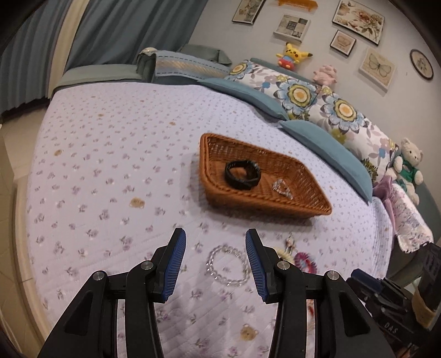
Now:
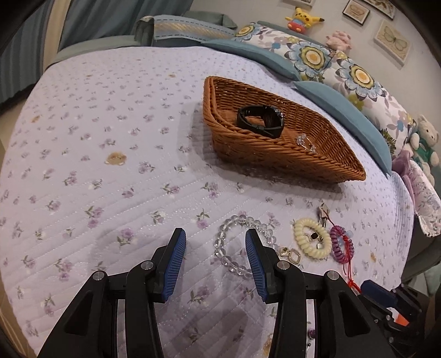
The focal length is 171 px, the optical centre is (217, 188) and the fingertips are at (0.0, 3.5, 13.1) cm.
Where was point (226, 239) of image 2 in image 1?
[214, 261]
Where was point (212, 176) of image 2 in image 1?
[205, 218]
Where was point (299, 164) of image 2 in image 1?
[270, 208]
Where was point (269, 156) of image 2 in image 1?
[246, 204]
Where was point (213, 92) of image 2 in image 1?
[207, 151]
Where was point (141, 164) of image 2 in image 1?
[156, 208]
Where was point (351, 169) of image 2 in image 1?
[315, 208]
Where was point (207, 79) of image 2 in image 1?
[202, 137]
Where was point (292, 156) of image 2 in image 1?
[262, 204]
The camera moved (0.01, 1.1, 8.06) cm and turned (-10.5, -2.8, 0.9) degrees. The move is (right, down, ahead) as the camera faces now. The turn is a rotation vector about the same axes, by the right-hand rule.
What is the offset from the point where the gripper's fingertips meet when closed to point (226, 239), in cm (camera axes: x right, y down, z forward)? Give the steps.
Match in image 1: (214, 261)
Lens distortion: too large to triangulate
Depth by eye ≈ 14.0 cm
Right of the camera ≈ 0.8 cm
Down from the camera ≈ 4.4 cm
Offset = (right, down, depth) − fingertips = (0.8, 4.4, 14.0) − (0.0, 3.5, 13.1) = (0.8, 0.9, 0.9) cm
Is that point where the fingertips would close? maybe
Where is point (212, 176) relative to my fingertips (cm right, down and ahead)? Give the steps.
Match in image 1: (205, 218)
Lens distortion: too large to triangulate
Depth by eye ≈ 18.0 cm
Right of the camera = (x − centre x) × depth / focal length = (212 − 217) × 18.0 / 171 = -0.5 cm
Down from the camera = (y − centre y) × depth / focal length = (176 − 188) × 18.0 / 171 = -1.3 cm
Offset = (right, down, depth) − fingertips = (-0.5, -1.3, 18.0) − (0.0, 3.5, 13.1) = (-0.5, -4.8, 4.9) cm
Is that point where the fingertips would close? no
